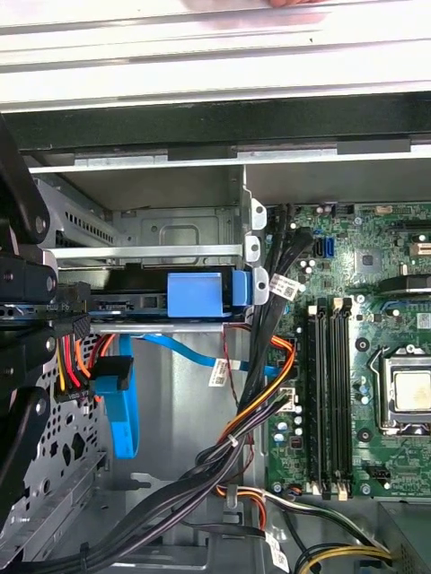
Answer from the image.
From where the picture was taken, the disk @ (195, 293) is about 17.0 centimetres away.
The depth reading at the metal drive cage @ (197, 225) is 33.0 centimetres.
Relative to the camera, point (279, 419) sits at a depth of 30.1 centimetres.
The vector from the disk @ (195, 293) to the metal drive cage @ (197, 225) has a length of 17.1 centimetres.
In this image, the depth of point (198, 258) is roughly 18.6 centimetres.
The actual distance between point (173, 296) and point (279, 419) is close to 18.6 centimetres.
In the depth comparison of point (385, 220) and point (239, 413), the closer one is point (239, 413).
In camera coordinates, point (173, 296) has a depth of 17.1 centimetres.
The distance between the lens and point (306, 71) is 33.7 centimetres.
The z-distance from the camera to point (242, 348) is 31.3 centimetres.
